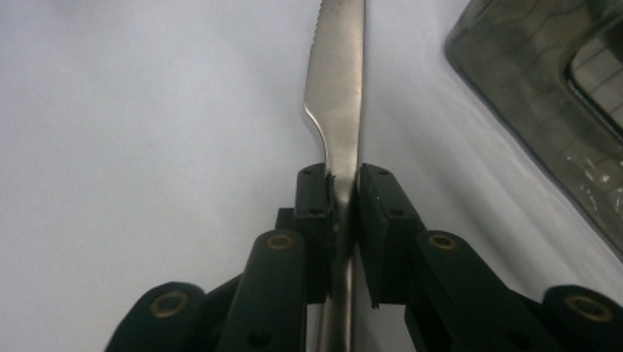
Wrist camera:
[INFO] 3D dist the point at (503, 46) to the point at (190, 197) (inches): 4
[INFO] depth reading for the knife near (338, 94) (inches): 4
[INFO] the point at (290, 103) depth (inches): 5
